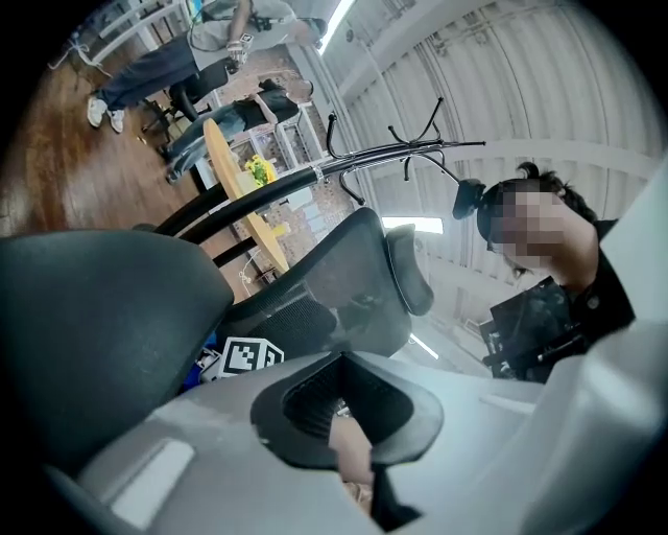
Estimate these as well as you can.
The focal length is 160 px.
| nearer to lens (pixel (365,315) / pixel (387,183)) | pixel (365,315) |
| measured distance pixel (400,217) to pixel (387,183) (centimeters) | 74 |
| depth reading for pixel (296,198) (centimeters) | 94 |
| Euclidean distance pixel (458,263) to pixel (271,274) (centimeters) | 277 |
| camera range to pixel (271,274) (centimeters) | 231 |
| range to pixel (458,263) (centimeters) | 193 |
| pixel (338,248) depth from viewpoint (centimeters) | 37 |
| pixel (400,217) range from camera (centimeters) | 191 |
